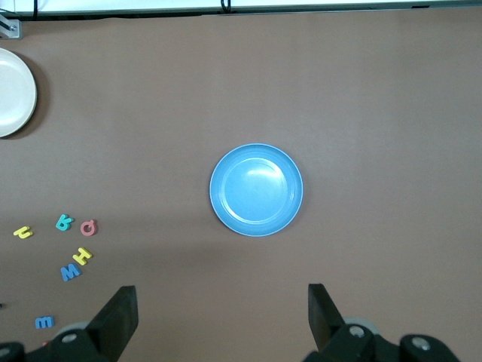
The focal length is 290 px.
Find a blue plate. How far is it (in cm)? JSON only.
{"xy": [257, 182], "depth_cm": 63.8}
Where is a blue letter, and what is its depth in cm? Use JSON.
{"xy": [69, 273], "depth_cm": 65.4}
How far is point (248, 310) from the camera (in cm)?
64.5
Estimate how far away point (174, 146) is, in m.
0.648
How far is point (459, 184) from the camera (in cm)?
62.8
